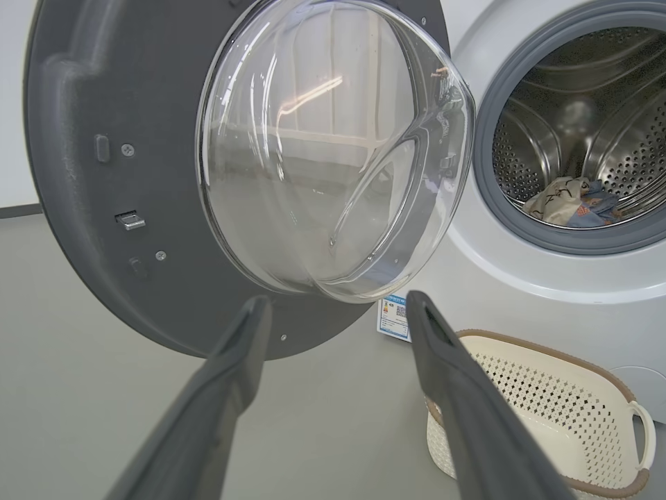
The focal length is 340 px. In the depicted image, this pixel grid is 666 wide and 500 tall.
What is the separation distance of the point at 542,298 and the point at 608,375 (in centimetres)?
13.7

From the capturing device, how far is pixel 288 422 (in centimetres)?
56.9

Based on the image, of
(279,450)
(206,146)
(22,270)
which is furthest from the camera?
(22,270)

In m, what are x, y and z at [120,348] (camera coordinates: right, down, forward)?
(-0.442, 0.205, 0.716)

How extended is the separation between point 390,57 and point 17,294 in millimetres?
1095

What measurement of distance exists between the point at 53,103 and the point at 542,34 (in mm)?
480

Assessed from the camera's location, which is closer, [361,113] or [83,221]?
[83,221]

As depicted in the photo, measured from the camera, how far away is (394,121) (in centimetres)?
30.8

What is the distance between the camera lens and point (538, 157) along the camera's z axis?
0.72 metres

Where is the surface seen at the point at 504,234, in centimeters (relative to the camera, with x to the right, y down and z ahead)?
(26.8, -2.4, 51.4)

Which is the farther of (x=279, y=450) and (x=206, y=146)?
(x=279, y=450)

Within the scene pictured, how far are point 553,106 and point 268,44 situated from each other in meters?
0.69

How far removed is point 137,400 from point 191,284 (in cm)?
50.3

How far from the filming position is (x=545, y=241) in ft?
1.62

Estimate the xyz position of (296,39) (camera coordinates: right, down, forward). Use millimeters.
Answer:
(-26, -148, 233)

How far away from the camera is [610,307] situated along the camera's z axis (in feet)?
1.54

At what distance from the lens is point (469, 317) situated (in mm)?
596

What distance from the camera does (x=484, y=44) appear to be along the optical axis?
41.2 cm

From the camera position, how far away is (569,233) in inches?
19.08

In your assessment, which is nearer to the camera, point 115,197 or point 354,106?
point 115,197

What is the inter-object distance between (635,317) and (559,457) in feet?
0.79

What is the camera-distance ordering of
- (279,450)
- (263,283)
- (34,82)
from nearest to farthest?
(34,82) < (263,283) < (279,450)

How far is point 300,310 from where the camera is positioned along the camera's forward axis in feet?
1.14
